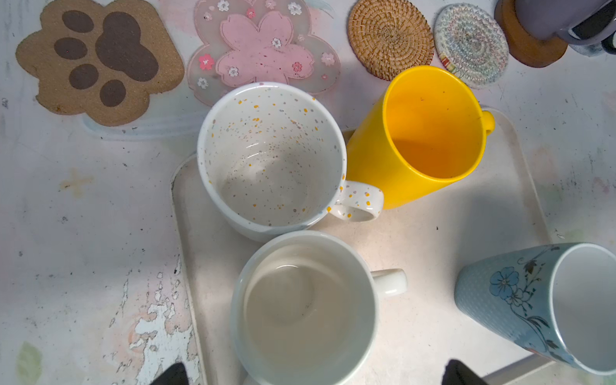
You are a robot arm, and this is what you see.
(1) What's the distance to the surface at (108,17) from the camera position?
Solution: About 25.8 centimeters from the camera.
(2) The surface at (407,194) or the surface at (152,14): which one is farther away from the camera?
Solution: It's the surface at (152,14).
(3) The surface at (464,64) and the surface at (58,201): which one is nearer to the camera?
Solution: The surface at (58,201), it seems.
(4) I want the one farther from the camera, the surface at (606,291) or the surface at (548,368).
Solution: The farther one is the surface at (548,368).
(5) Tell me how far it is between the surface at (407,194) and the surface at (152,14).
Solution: 28.4 centimeters
